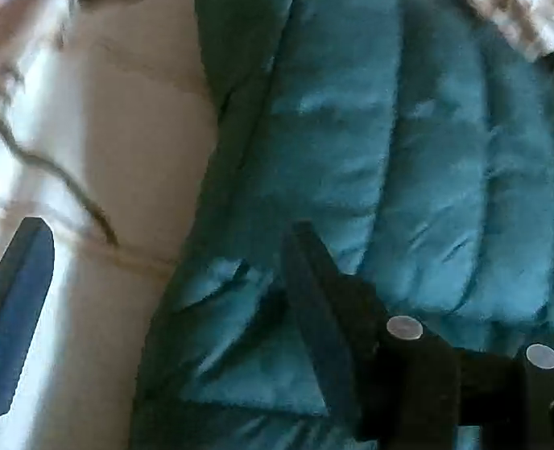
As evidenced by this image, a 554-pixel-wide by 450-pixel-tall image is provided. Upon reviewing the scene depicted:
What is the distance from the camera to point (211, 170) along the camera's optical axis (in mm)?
171

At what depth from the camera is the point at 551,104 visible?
242mm

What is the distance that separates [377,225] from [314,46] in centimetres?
7.4

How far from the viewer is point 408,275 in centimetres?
17.1

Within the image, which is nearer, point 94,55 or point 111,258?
point 111,258

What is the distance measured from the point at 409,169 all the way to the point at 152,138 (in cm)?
10.7

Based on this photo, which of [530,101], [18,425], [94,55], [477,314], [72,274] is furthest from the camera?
[530,101]

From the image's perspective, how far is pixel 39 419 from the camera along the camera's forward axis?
138 mm

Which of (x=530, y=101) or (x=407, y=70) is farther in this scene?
(x=530, y=101)

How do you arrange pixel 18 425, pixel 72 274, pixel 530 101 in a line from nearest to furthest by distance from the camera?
pixel 18 425 < pixel 72 274 < pixel 530 101

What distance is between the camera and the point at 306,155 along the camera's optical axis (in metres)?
0.170

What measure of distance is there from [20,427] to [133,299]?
6.2 cm

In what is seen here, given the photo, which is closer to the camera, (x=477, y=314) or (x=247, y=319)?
(x=247, y=319)

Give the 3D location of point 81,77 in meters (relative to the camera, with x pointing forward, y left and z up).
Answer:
(0.201, 0.087, 0.065)

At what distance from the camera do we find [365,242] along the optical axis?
168 millimetres

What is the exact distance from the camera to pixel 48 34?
0.653ft

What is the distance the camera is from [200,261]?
157 mm

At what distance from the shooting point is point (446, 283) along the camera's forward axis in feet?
0.571

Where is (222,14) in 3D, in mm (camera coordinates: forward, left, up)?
(191, 21, 87)

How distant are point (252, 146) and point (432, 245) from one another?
0.074 m

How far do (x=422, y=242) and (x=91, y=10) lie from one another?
19.0 centimetres

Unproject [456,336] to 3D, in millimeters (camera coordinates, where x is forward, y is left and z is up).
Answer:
(181, -70, -45)

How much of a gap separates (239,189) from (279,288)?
0.035m
